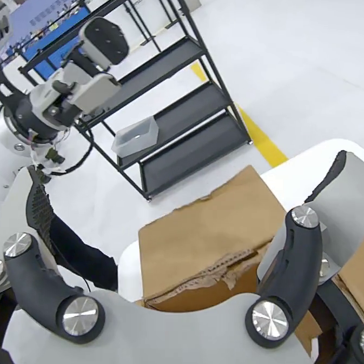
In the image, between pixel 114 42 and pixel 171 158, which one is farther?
pixel 171 158

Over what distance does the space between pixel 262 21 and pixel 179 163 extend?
6.563ft

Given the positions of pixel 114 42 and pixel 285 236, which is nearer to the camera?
pixel 285 236

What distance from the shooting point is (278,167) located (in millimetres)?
579

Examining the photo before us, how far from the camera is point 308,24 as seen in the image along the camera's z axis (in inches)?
81.64

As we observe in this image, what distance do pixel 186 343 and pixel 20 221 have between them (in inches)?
2.67

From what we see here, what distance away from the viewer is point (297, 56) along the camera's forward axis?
1892mm

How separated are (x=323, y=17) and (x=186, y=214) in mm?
2477

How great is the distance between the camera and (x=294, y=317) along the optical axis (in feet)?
0.222

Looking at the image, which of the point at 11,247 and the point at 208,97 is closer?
the point at 11,247

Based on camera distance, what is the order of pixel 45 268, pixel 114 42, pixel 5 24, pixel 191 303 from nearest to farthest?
pixel 45 268 → pixel 5 24 → pixel 114 42 → pixel 191 303

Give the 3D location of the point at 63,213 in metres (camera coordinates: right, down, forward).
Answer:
(-0.995, 0.261, 2.205)

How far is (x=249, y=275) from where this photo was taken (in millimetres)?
335

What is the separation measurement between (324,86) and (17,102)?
1753mm

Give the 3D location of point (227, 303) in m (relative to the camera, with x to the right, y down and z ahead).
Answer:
(0.011, 0.030, 0.067)

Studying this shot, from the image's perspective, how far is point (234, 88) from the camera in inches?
81.30

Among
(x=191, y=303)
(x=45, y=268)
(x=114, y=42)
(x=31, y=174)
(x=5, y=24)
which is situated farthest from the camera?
(x=191, y=303)

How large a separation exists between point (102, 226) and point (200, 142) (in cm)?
87.9

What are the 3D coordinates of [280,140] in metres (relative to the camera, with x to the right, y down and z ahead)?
(0.565, -0.236, 1.518)

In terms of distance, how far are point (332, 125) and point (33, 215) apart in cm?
158.4

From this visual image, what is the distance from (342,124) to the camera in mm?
1343

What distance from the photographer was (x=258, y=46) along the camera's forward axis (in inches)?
90.19

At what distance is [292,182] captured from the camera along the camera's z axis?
0.544m
